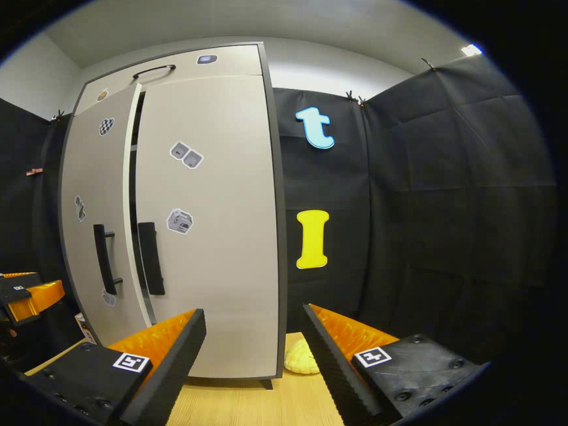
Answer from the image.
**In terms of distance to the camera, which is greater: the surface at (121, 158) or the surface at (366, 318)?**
surface at (366, 318)

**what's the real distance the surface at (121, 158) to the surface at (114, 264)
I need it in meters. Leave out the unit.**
0.211

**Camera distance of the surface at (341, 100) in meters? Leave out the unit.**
1.104

